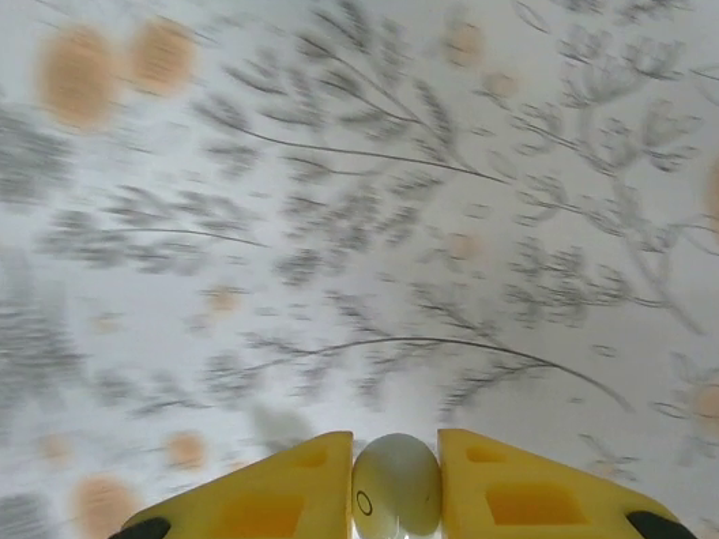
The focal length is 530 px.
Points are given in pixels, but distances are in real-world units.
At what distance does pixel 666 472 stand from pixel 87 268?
0.779ft

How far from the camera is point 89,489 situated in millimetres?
253

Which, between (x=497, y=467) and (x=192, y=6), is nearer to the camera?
(x=497, y=467)

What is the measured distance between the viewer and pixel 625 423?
0.171 meters

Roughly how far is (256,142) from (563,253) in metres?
0.118

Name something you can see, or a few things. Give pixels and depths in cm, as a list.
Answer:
- table (357,200): 19.1 cm

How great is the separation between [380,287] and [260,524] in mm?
123

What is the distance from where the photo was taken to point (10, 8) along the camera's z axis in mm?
231

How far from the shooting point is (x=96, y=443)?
0.248 m

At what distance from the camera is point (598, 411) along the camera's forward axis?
17.3 centimetres

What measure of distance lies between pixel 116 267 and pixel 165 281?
2.5 cm

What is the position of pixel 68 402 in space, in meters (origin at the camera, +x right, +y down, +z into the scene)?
(-0.132, 0.060, 0.250)

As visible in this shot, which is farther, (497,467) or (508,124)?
(508,124)

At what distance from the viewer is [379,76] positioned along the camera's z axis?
0.183m

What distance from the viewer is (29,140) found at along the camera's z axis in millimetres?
237

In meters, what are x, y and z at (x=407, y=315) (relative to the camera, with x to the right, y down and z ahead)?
(0.017, 0.016, 0.191)

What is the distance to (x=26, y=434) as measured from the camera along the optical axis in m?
0.261
